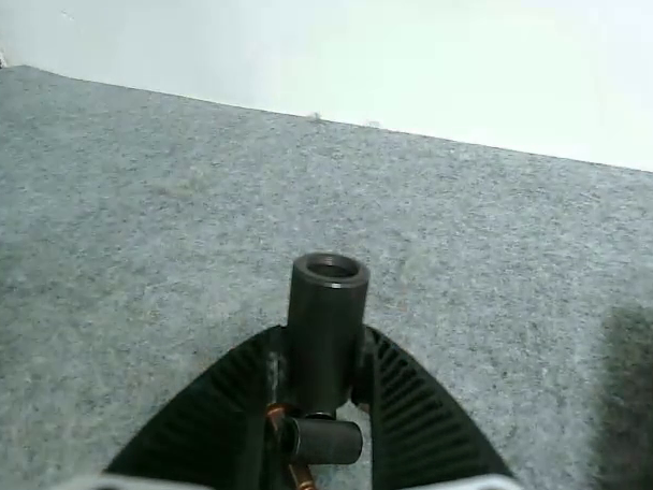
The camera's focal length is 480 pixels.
| est. distance the surface at column 542, row 185 to the surface at column 463, row 379 (inches) | 8 |
| the surface at column 542, row 185 minus the surface at column 463, row 379 depth (inches) | 6 |
| more remote of the surface at column 522, row 328 and the surface at column 221, row 190 | surface at column 221, row 190 |
| camera-nearest of the surface at column 465, row 150 and the surface at column 520, row 331 | surface at column 520, row 331 |
| depth at the surface at column 308, row 94 (inches) | 19 |
